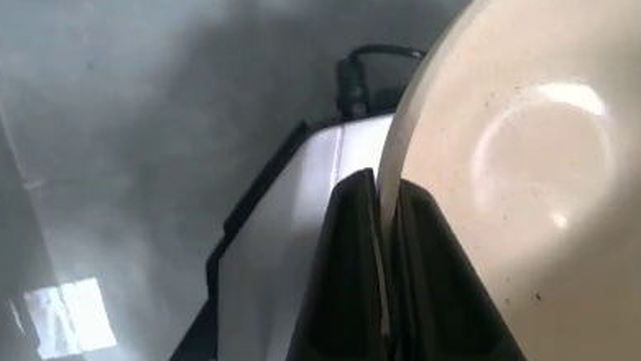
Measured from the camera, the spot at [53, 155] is 65.7 cm away.
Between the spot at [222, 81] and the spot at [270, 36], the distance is 7.7 cm.
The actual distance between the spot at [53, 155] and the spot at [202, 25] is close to 23.8 cm.
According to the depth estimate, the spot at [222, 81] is 65.3 cm from the camera.
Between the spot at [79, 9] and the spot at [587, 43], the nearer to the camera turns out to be the spot at [587, 43].
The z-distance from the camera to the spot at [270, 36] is 64.7 cm.
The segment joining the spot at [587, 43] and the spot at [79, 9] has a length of 60.5 cm.
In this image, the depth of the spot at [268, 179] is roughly 46.8 cm.
